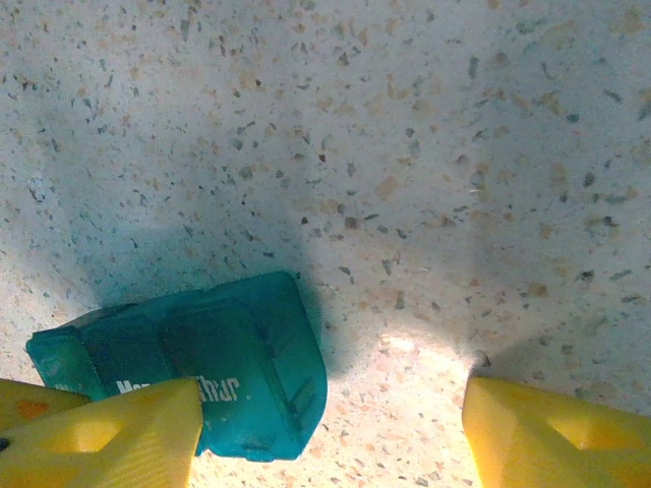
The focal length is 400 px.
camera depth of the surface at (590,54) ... 0.065 metres
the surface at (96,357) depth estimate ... 0.104 metres
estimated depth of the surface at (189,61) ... 0.095 metres
